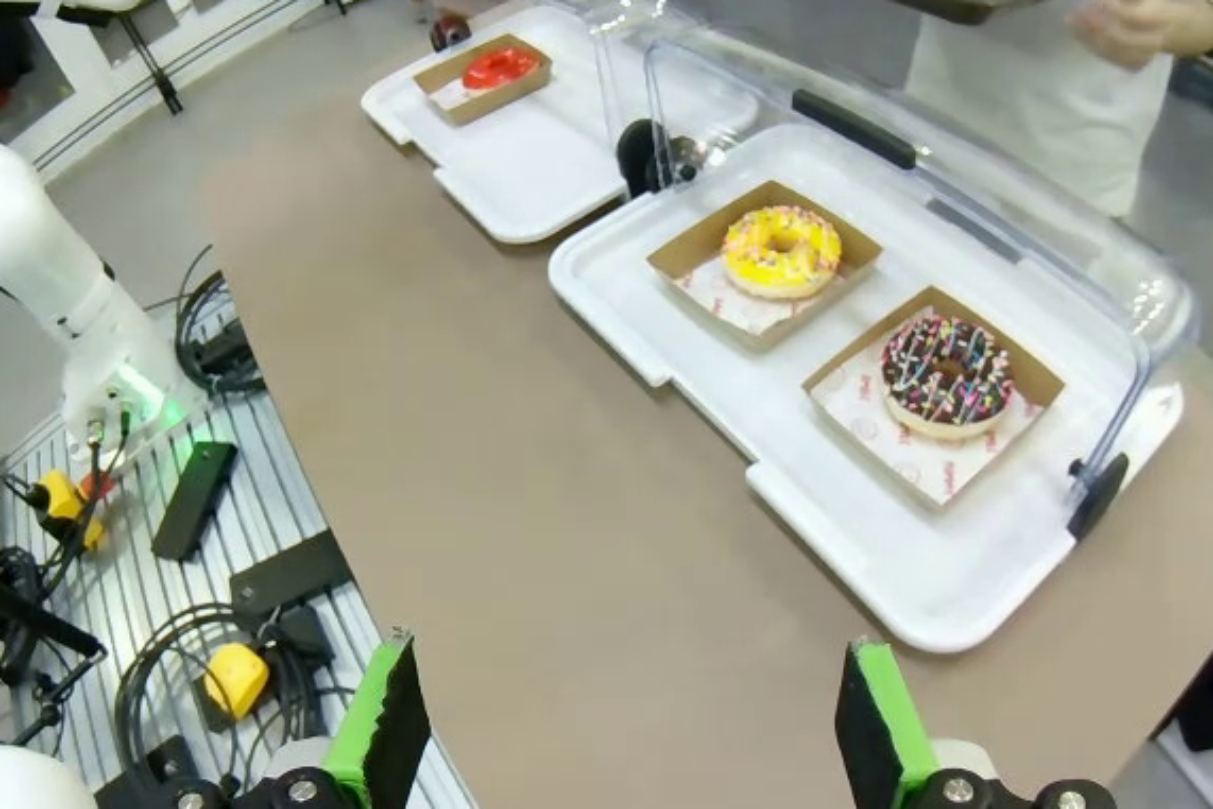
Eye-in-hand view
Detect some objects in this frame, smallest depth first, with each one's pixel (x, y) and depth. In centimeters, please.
- clear plastic lid: [1105, 306], 31.9 cm
- white plastic tray: [942, 582], 43.5 cm
- chocolate sprinkle donut: [937, 370], 48.0 cm
- brown cardboard tray: [846, 391], 51.0 cm
- yellow donut: [772, 251], 58.6 cm
- brown cardboard tray: [689, 262], 62.2 cm
- white plastic tray: [527, 170], 75.8 cm
- red donut: [502, 66], 84.7 cm
- brown cardboard tray: [438, 75], 89.2 cm

